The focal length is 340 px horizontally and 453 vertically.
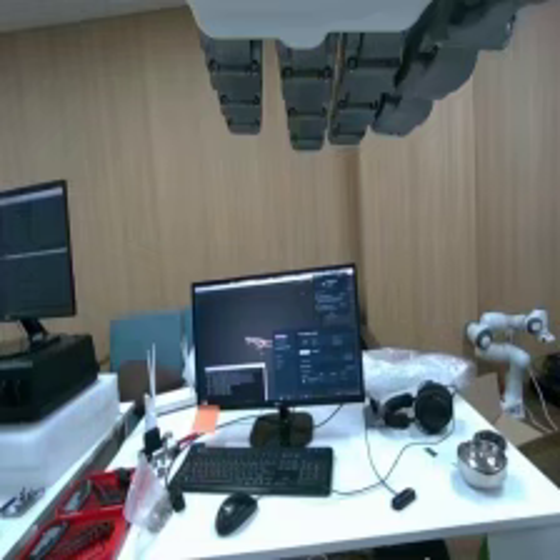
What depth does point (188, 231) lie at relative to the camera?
9.082 ft

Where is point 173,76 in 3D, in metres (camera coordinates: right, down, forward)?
(-0.865, -1.202, 2.681)

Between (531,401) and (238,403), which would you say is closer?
(238,403)

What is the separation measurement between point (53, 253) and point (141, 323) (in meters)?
1.738

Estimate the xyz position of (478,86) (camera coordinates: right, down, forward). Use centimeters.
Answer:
(160.6, -119.5, 279.5)

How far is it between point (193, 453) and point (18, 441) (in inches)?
19.21

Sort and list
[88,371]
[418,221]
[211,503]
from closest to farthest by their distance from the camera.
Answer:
[211,503] → [88,371] → [418,221]

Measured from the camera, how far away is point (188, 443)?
1.134 metres

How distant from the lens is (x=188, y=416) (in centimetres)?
131.3

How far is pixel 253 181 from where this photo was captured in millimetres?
2745

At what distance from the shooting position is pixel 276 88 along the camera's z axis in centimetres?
270.4

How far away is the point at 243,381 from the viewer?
112.4 centimetres

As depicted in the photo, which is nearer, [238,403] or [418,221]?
[238,403]

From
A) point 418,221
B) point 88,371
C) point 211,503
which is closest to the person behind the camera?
point 211,503

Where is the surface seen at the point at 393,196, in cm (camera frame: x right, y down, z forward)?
(84.5, -47.8, 262.8)

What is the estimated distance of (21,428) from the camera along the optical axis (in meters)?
0.997

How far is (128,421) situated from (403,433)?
106.4cm

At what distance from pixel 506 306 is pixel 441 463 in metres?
2.465

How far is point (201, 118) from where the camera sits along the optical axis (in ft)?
8.886

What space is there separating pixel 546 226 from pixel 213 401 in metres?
3.042

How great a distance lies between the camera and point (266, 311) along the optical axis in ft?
3.679

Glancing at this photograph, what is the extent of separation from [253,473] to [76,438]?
0.619 meters

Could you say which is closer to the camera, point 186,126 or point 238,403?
point 238,403
